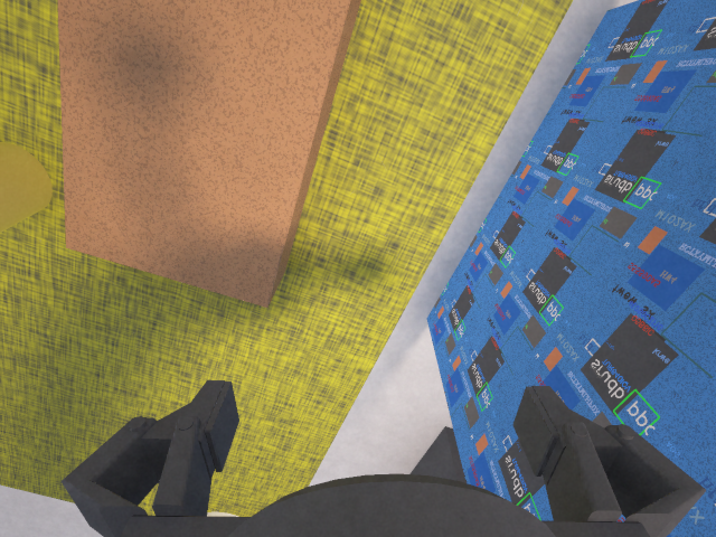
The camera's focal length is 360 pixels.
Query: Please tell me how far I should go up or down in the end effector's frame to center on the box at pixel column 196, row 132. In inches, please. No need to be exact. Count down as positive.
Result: -3
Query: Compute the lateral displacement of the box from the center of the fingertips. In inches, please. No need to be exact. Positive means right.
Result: -4
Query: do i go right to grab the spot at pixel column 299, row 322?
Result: no
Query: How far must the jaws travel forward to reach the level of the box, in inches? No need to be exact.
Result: 4
